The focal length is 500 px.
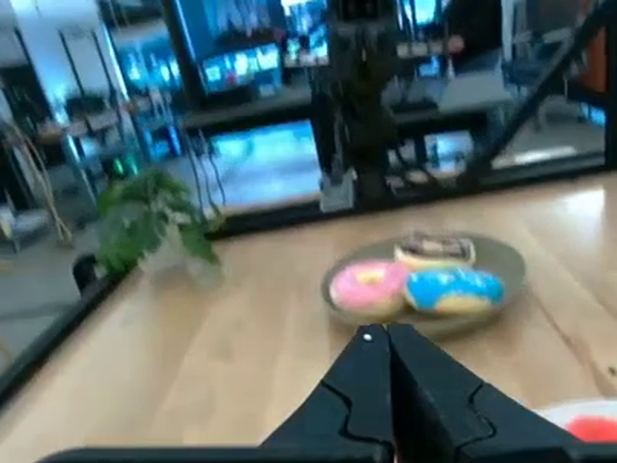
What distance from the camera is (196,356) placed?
1.530 ft

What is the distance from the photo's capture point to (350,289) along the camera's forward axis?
0.451 m

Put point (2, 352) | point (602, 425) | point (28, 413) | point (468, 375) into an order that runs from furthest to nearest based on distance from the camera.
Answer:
1. point (2, 352)
2. point (28, 413)
3. point (602, 425)
4. point (468, 375)

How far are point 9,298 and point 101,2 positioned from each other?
8.276 feet

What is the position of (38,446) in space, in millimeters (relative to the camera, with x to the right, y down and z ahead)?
(-212, 170, 391)

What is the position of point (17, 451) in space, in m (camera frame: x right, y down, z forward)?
(-0.229, 0.173, 0.391)

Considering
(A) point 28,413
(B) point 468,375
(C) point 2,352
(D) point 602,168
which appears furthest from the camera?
(C) point 2,352

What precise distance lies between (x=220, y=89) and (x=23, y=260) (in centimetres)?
299.2

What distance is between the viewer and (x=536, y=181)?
2.303 ft

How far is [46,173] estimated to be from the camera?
3.884 metres

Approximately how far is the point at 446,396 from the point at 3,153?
14.288 ft

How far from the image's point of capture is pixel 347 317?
0.432 meters

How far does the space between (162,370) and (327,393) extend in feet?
1.383

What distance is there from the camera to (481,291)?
39.7 centimetres

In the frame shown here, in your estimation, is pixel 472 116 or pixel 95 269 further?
pixel 472 116

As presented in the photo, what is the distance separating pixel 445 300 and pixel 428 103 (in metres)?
0.859

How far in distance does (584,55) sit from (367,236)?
40.8 centimetres

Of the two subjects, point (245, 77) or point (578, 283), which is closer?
point (578, 283)

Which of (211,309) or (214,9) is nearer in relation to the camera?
(211,309)

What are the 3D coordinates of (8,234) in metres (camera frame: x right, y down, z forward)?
(-2.197, 0.026, 3.719)

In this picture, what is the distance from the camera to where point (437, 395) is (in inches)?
2.74

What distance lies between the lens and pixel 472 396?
6.8 centimetres

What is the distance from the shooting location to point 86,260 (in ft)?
2.308
